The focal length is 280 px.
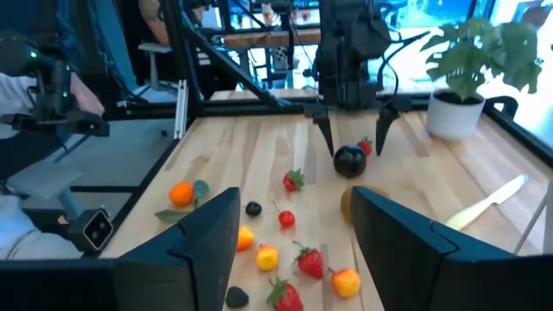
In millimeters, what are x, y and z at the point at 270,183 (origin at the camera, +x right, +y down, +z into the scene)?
(-8, 54, 512)

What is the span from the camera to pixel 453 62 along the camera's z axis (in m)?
0.48

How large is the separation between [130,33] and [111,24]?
38.2 cm

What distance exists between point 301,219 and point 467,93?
34.7 cm

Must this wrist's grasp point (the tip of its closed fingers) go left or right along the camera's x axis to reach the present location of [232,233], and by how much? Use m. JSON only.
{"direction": "left", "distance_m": 0.024}

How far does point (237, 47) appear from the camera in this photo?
5.513ft

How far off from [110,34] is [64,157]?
3.694 feet

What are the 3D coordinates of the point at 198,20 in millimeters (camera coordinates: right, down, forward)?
(-500, -868, 1824)

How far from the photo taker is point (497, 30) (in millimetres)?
449

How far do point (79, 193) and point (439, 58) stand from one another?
2.20 metres

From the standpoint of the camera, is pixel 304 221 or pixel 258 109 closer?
pixel 304 221

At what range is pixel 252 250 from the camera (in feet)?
1.28

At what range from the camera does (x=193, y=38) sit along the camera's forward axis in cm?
66.6

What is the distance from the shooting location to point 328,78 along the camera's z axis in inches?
26.81

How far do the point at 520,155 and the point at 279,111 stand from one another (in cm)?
51.2

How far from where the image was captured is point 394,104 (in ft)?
1.58

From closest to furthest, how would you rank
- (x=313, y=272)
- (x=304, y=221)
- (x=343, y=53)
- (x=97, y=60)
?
(x=313, y=272), (x=304, y=221), (x=343, y=53), (x=97, y=60)

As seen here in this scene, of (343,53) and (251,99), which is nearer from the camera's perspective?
(343,53)

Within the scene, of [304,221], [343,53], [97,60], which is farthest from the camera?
[97,60]

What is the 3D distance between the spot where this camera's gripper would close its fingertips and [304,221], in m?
0.33

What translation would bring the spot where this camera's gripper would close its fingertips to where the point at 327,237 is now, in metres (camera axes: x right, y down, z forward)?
(0.065, 0.100, 0.293)

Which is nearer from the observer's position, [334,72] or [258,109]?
[334,72]

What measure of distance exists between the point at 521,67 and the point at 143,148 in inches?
94.99

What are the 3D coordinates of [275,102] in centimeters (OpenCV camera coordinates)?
(0.0, -13.4, 73.5)

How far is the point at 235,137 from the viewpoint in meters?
0.66

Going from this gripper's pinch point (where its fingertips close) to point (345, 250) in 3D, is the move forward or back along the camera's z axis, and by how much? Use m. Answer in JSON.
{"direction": "forward", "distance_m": 0.272}

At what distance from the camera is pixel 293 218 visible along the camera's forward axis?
1.366 feet
